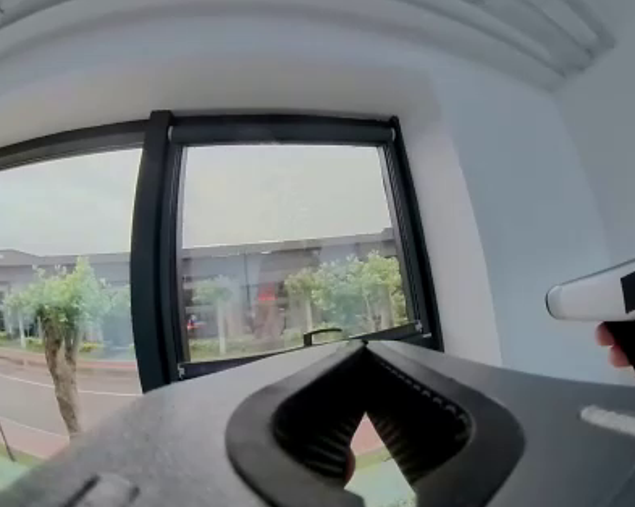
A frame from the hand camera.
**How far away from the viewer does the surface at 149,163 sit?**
659 mm

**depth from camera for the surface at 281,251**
781 mm

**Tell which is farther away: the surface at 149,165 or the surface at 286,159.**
the surface at 286,159

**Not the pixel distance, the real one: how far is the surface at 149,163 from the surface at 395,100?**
840 mm

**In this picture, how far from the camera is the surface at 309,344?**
758 mm

